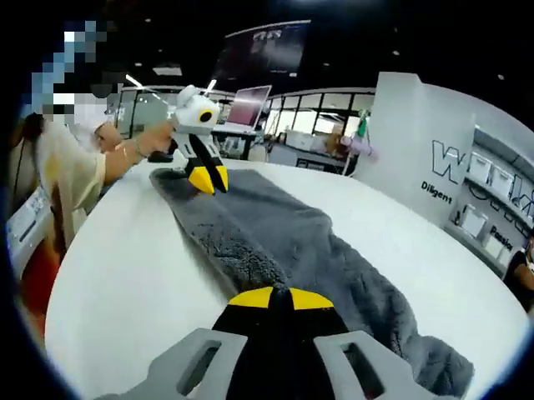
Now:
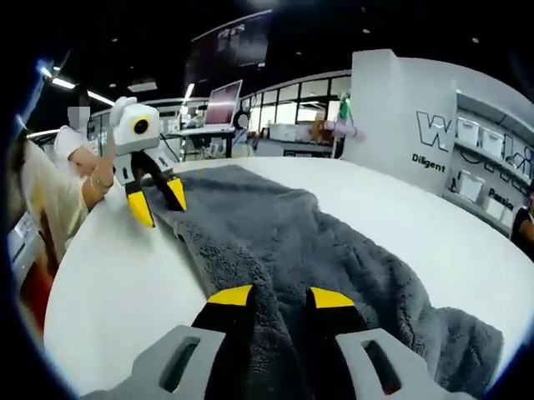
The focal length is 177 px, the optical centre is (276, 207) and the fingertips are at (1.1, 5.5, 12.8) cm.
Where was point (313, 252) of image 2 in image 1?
[325, 273]
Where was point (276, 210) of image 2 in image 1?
[294, 226]
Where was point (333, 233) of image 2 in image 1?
[344, 258]
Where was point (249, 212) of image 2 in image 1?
[269, 224]
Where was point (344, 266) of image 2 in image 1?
[350, 289]
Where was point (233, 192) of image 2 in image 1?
[253, 201]
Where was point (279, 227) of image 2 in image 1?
[298, 246]
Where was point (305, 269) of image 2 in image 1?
[318, 288]
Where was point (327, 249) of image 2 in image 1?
[338, 271]
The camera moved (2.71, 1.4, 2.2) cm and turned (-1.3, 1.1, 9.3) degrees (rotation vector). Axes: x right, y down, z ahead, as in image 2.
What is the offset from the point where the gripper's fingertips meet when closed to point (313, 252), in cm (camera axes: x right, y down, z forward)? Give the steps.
Same point in image 1: (325, 273)
Lens distortion: too large to triangulate
Depth by eye ≈ 18.0 cm
Right of the camera ≈ 3.9 cm
Down from the camera ≈ 4.8 cm
From the fingertips = (right, down, depth) - fingertips = (3.9, 4.8, 18.0) - (1.1, 5.5, 12.8) = (2.8, -0.7, 5.2) cm
Between the fingers? no
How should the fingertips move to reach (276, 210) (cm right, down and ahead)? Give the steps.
Same point in image 1: (294, 226)
Lens distortion: small
Without the rotation = (294, 226) rotated by (1.3, -1.1, -9.3) degrees = (293, 219)
Parallax in x = 293 - 276 = 17 px
Pixels from centre = 293 - 276 = 17 px
Depth = (focal length * move right - pixels from centre * move ahead) / parallax = (177 * 2.71 - 17 * 2.2) / 17 = (479.67 - 37.4) / 17 = 442.27 / 17 = 26.0 cm
Right of the camera = (x - centre x) * depth / focal length = (276 - 276) * 26.0 / 177 = 0.0 cm
Down from the camera = (y - centre y) * depth / focal length = (210 - 207) * 26.0 / 177 = 0.4 cm
From the fingertips = (right, down, depth) - fingertips = (0.0, 0.4, 26.0) - (1.1, 5.5, 12.8) = (-1.1, -5.1, 13.2) cm
Between the fingers? no
